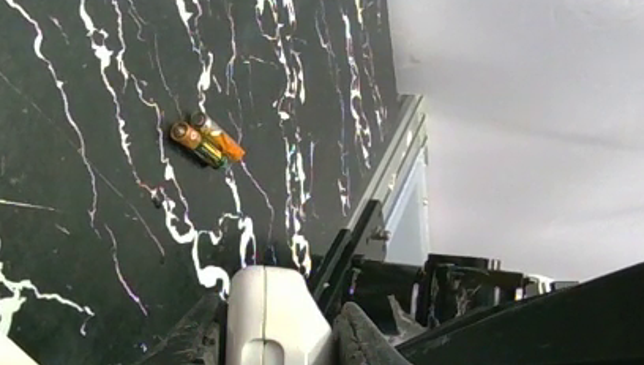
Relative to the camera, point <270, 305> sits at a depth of 116mm.
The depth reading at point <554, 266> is 851mm.
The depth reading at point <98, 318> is 281mm.
